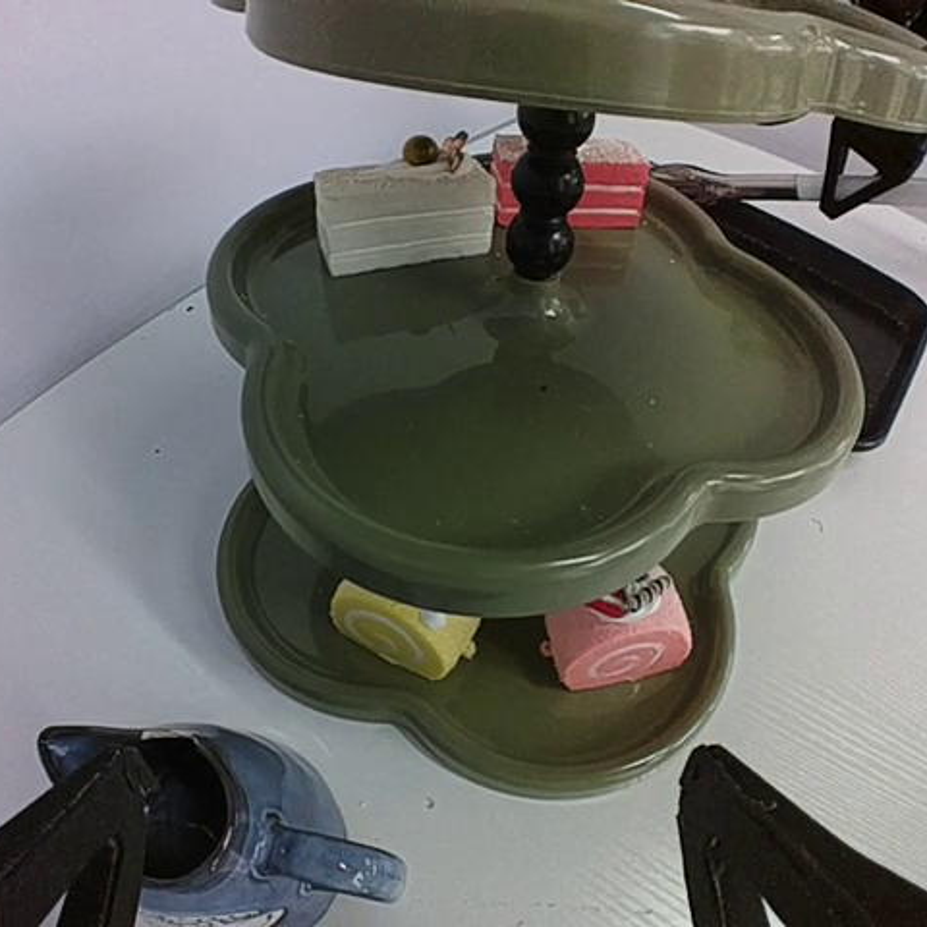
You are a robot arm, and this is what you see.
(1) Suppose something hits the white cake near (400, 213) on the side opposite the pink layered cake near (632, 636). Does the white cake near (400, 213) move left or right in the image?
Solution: right
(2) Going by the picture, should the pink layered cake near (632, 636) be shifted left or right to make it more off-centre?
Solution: right
